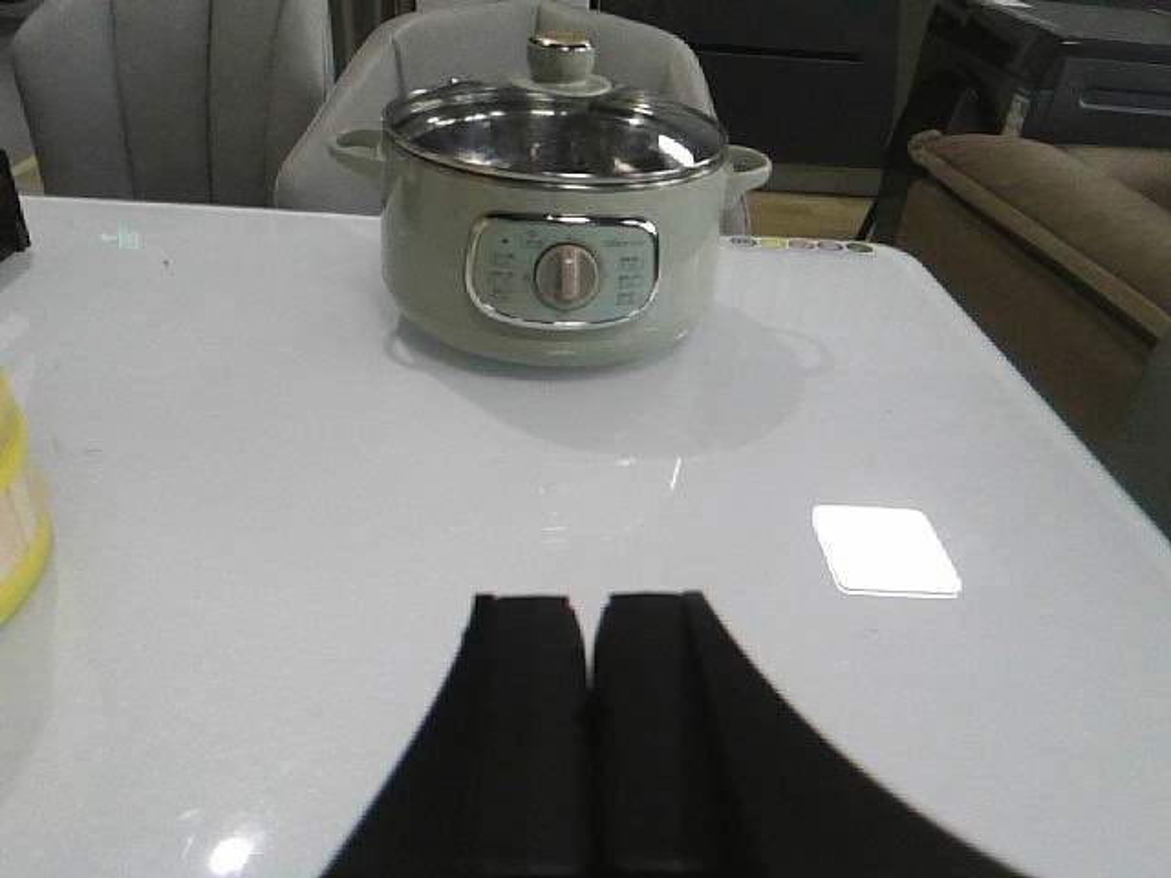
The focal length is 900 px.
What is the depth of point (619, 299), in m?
0.566
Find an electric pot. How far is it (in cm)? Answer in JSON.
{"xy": [555, 200], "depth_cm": 53.5}
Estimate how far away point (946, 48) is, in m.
2.027
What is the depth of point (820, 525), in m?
0.494
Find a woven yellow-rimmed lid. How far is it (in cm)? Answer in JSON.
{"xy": [26, 529], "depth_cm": 41.2}
